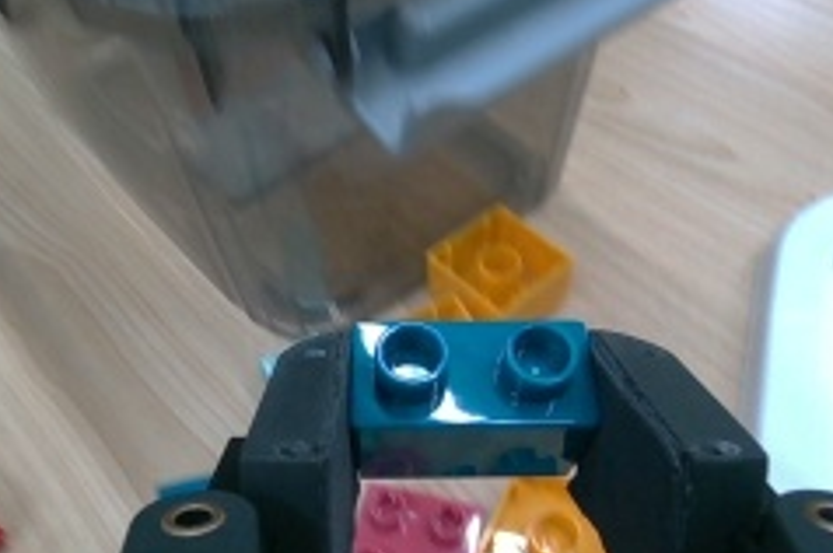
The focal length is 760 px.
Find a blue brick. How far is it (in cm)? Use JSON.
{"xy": [474, 393], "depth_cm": 9.5}
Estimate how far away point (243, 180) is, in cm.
16.8
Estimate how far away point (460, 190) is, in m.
0.222
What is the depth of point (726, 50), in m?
0.317
